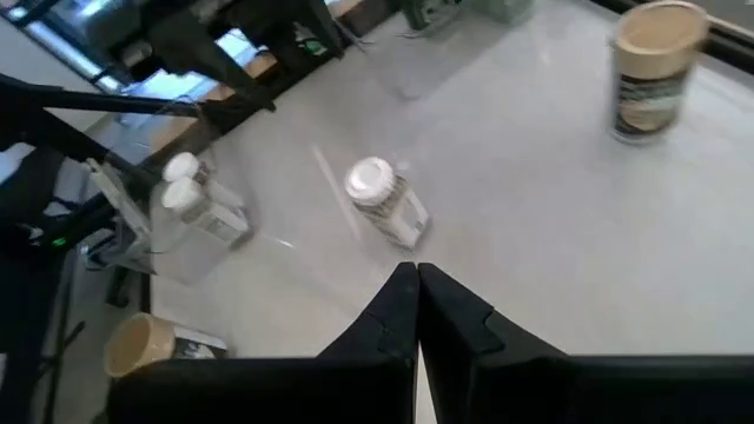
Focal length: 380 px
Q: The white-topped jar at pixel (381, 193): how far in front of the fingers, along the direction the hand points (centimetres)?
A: about 21.6 cm
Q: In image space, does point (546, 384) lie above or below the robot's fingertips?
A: below
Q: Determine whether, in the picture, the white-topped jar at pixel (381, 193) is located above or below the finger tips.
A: above
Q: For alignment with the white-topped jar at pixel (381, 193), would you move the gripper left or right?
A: left
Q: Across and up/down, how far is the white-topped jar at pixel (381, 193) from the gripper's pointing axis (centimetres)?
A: left: 1.0 cm, down: 4.3 cm
